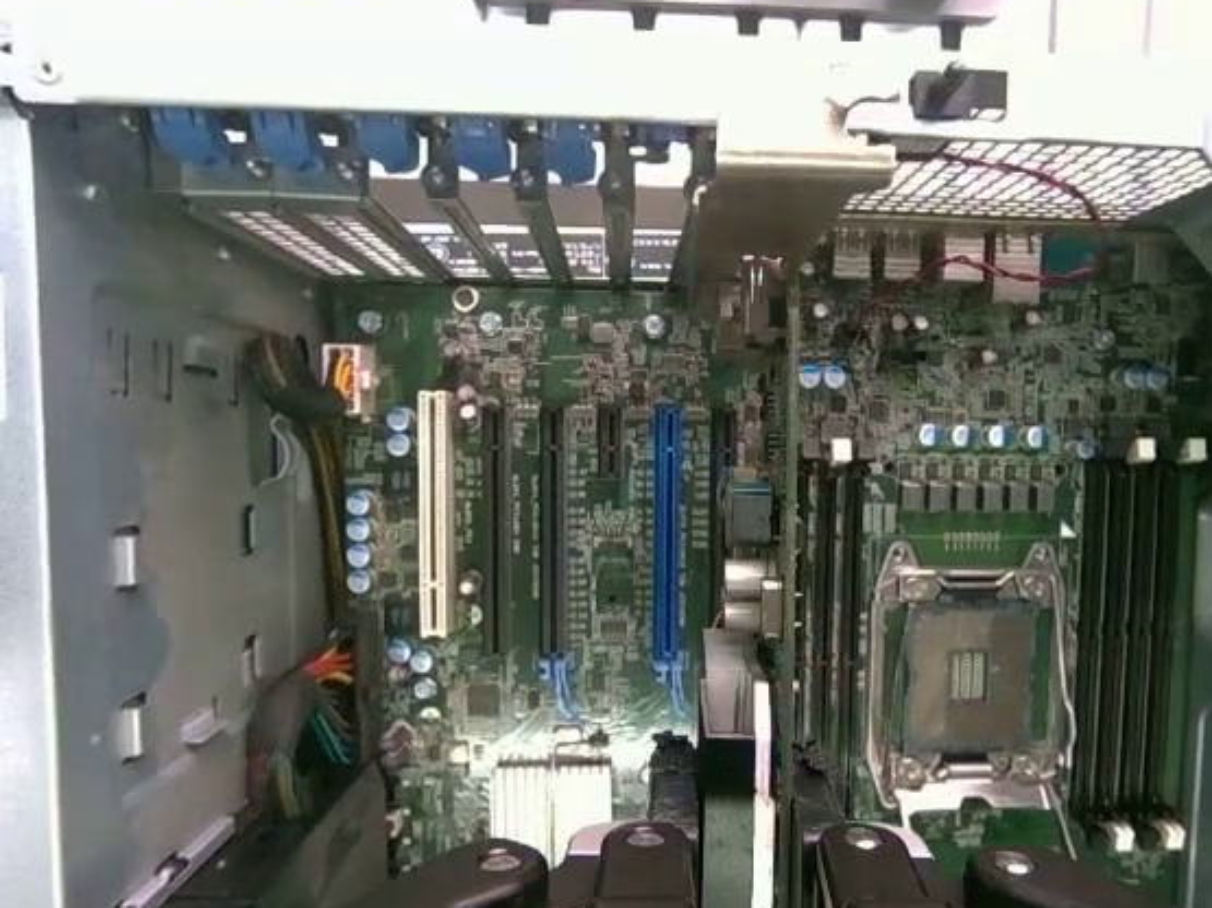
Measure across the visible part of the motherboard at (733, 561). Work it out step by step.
Actual size ≈ 31.4 cm
Opposite edges: (345, 555), (1185, 568)
Apparent size = √((1185 − 345)² + (568 − 555)²) = 840 px
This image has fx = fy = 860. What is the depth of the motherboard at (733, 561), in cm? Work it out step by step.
Distance = focal length × actual size / apparent size = 860 × 31.4 / 840 = 32.1 cm
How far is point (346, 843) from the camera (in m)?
0.257
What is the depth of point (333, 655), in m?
0.279
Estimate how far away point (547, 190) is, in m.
0.201
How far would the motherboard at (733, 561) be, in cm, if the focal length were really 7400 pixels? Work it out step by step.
Distance = focal length × actual size / apparent size = 7400 × 31.4 / 840 = 276.6 cm
